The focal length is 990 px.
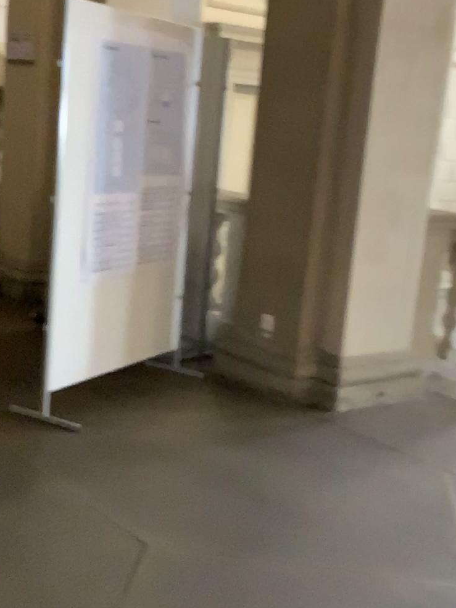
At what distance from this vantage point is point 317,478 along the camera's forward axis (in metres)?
4.24

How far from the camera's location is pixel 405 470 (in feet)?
14.6

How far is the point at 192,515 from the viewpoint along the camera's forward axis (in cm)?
375

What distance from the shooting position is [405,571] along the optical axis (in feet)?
11.2

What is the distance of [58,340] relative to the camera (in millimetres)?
4739

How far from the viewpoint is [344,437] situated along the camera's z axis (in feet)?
15.9

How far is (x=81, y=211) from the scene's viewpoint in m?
4.61

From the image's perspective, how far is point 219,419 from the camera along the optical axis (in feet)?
16.4

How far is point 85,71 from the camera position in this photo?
14.9 ft
